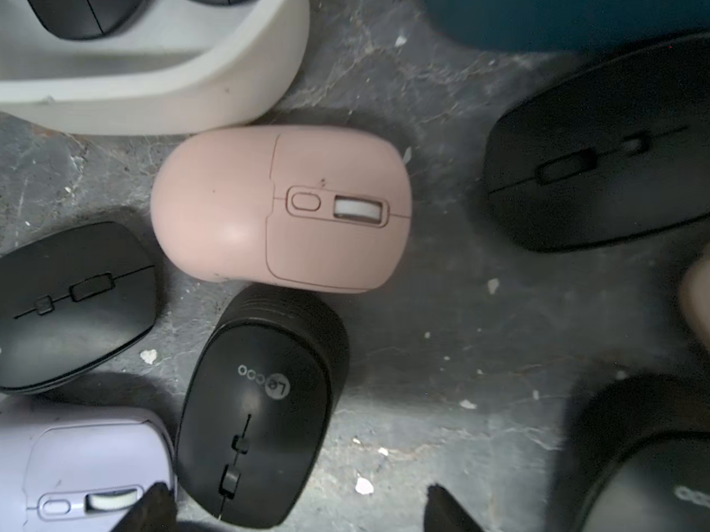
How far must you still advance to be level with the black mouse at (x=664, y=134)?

0.065 m

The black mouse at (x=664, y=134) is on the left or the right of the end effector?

right

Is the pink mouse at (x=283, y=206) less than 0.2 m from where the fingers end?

yep

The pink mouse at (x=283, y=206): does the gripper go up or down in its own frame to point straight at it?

up

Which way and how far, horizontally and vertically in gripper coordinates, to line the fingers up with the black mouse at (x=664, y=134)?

right 0.114 m and up 0.076 m

